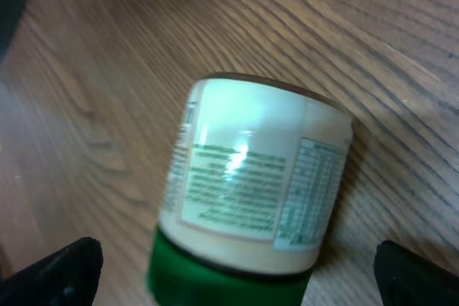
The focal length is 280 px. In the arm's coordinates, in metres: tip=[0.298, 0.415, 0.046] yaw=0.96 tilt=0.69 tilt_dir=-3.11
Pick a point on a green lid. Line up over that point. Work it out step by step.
Green lid: pixel (186, 284)
Spot straight below the gripper: (243, 253)
Gap right in the picture: about -0.014 m
Gap up in the picture: about -0.009 m
Picture right, in the arm's axes = (cos(yaw), sin(yaw)) = (cos(0.96), sin(0.96)) = (0.574, 0.819)
Picture up, in the arm's axes = (-sin(yaw), cos(yaw)) = (-0.819, 0.574)
Move = gap right * picture right + gap up * picture up = -0.014 * (0.574, 0.819) + (-0.009) * (-0.819, 0.574) = (-0.001, -0.017) m
New position = tip + move = (0.298, 0.415) + (-0.001, -0.017) = (0.297, 0.398) m
Distance to move = sqrt((-0.001)^2 + (-0.017)^2) = 0.017 m
Lined up to begin with (within 0.02 m)? 0.017 < 0.02, so yes
